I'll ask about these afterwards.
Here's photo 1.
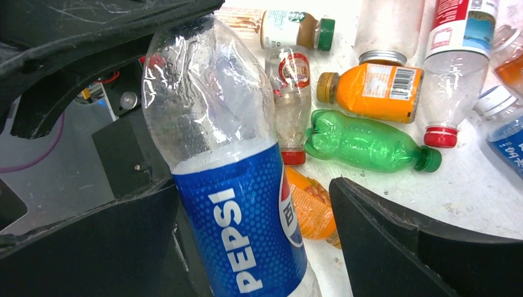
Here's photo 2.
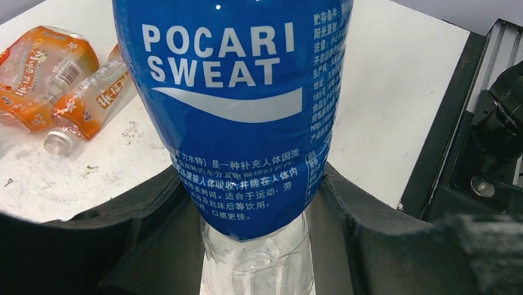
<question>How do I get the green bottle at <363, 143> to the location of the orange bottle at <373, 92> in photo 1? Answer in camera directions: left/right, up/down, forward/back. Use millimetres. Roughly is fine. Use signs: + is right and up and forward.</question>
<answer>(9, 58, -5)</answer>
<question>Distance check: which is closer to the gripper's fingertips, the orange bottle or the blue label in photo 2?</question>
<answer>blue label</answer>
